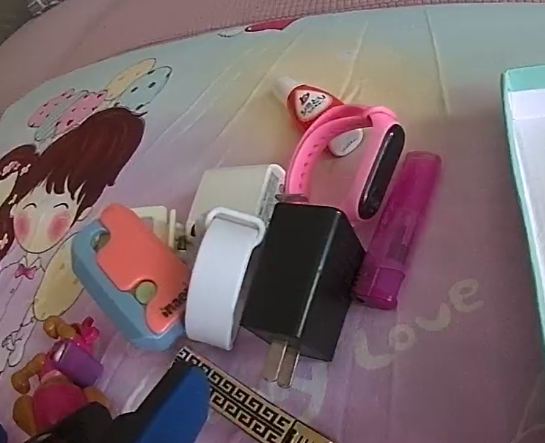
Is the surface at <456, 189> in excess of 40 centimeters from the lens?
[A] Yes [B] No
[B] No
Looking at this photo, what's the depth of the surface at <336, 56>?
[A] 15.5 centimeters [B] 56.0 centimeters [C] 29.4 centimeters [D] 8.1 centimeters
[C] 29.4 centimeters
Estimate the real-world distance between the surface at <241, 298> and the surface at <94, 389>.
[A] 10.7 centimeters [B] 16.0 centimeters
[A] 10.7 centimeters
checking depth order, the surface at <241, 298> or the surface at <94, 389> nearer the camera?
[A] the surface at <241, 298> [B] the surface at <94, 389>
[A] the surface at <241, 298>
Work out how far the surface at <436, 323> is from the camera's viewpoint.
[A] 16.1 centimeters [B] 8.6 centimeters
[A] 16.1 centimeters
Estimate how far the surface at <336, 56> lies from the surface at <456, 189> in the physical scene.
[A] 10.2 centimeters [B] 14.8 centimeters
[B] 14.8 centimeters
I want to know how far the surface at <234, 383> is from the camera.
[A] 26.5 centimeters [B] 16.5 centimeters
[B] 16.5 centimeters
distance from camera to the surface at <246, 225>?
[A] 4.4 centimeters [B] 17.8 centimeters [C] 7.0 centimeters [D] 11.2 centimeters
[B] 17.8 centimeters
